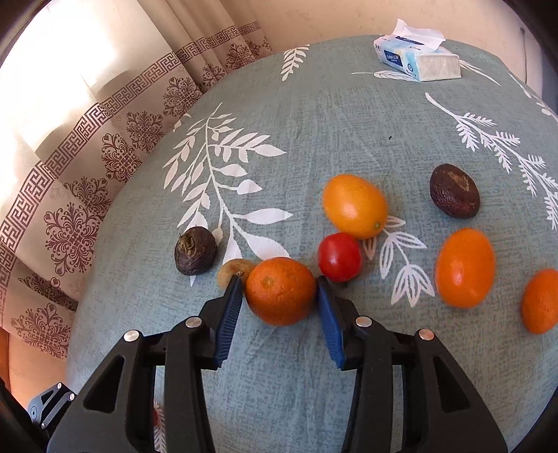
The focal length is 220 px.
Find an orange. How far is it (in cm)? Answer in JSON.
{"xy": [279, 291], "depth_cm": 10.3}
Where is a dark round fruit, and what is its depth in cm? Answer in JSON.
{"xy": [196, 246], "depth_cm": 15.9}
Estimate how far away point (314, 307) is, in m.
0.120
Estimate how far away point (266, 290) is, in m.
0.105
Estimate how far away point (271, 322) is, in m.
0.108
